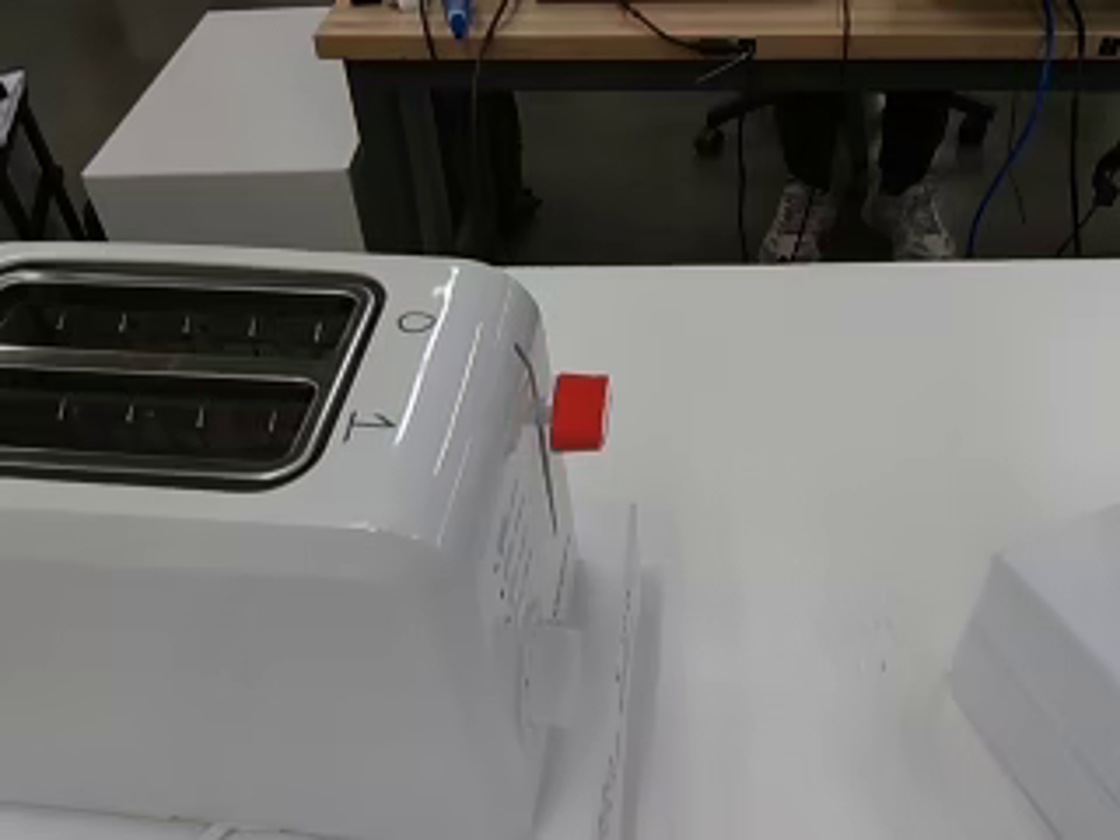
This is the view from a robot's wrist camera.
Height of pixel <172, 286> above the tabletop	9.1 inches
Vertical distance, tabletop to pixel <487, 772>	4.3 inches
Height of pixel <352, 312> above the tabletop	9.2 inches
